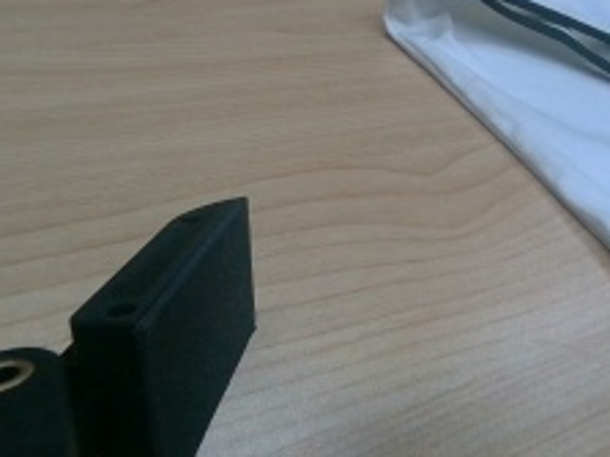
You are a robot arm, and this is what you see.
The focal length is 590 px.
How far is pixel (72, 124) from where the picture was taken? I'd estimate 8.2 inches.
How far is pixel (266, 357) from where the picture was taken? I'd estimate 5.7 inches.
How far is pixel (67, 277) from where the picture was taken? I'd estimate 6.4 inches.
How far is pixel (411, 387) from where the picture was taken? I'd estimate 5.5 inches.
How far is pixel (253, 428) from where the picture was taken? I'd estimate 5.2 inches.
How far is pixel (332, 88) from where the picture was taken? I'd estimate 9.0 inches.
